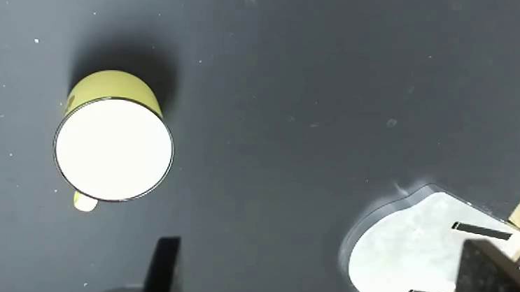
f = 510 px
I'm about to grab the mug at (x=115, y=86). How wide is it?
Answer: The mug at (x=115, y=86): about 0.092 m.
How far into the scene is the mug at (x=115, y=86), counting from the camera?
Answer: 0.424 m from the camera.
